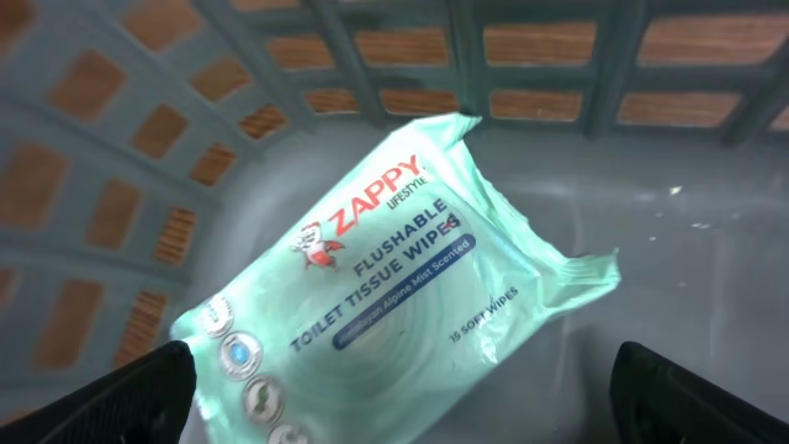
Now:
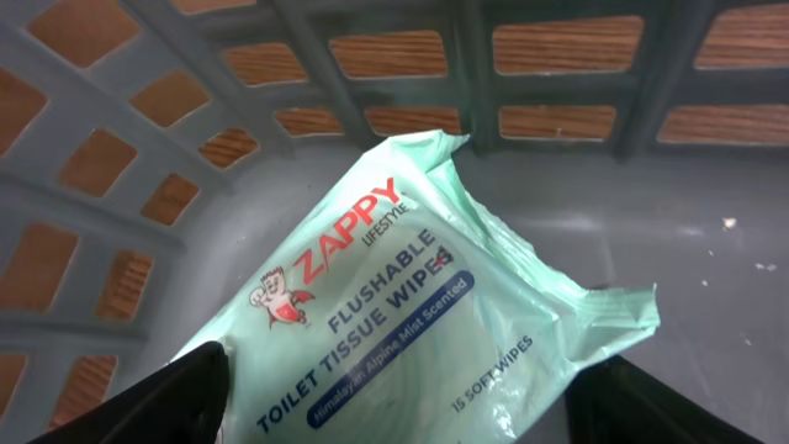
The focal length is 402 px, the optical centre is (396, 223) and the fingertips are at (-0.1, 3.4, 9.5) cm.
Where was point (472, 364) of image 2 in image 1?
[468, 306]
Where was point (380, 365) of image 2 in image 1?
[395, 303]
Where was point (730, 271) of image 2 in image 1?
[675, 231]
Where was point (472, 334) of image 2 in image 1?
[470, 284]
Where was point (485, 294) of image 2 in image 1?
[483, 253]
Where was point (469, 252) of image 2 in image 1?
[473, 219]
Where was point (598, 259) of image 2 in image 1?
[570, 220]
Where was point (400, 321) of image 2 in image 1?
[413, 270]
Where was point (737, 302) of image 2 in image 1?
[680, 254]
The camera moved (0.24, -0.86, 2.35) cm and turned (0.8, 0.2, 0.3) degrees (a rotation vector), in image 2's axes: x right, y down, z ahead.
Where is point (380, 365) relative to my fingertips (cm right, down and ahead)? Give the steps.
Same point in image 1: (395, 303)
Lens distortion: small
Without the rotation = (395, 303) rotated by (-0.8, -0.2, -0.3) degrees = (394, 309)
Disparity in y = 309 − 365 = -56 px
Pixels from centre = 309 − 223 = 86 px
Depth = (focal length × move down − pixels from centre × move ahead) ÷ disparity = (402 × (-0.86) − 86 × 2.35) ÷ (-56) = (-345.72 − 202.1) ÷ (-56) = -547.82 ÷ (-56) = 9.8 cm
Right of the camera = (x − centre x) × depth ÷ focal length = (380 − 396) × 9.8 ÷ 402 = -0.4 cm
Down from the camera = (y − centre y) × depth ÷ focal length = (365 − 223) × 9.8 ÷ 402 = 3.5 cm
From the fingertips = (right, down, depth) − fingertips = (-0.4, 3.5, 9.8) − (-0.1, 3.4, 9.5) = (-0.3, 0.1, 0.3) cm
Between the fingers? yes
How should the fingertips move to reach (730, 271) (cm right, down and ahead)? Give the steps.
Same point in image 1: (675, 231)
Lens distortion: small
Without the rotation = (675, 231) rotated by (-0.8, -0.2, -0.3) degrees = (673, 235)
Disparity in x = 673 − 730 = -57 px
Pixels from centre = 673 − 396 = 277 px
Depth = (focal length × move right − pixels from centre × move ahead) ÷ disparity = (402 × 0.24 − 277 × 2.35) ÷ (-57) = (96.48 − 650.95) ÷ (-57) = -554.47 ÷ (-57) = 9.7 cm
Right of the camera = (x − centre x) × depth ÷ focal length = (730 − 396) × 9.7 ÷ 402 = 8.1 cm
Down from the camera = (y − centre y) × depth ÷ focal length = (271 − 223) × 9.7 ÷ 402 = 1.2 cm
From the fingertips = (right, down, depth) − fingertips = (8.1, 1.2, 9.7) − (-0.1, 3.4, 9.5) = (8.2, -2.2, 0.2) cm
Between the fingers? no
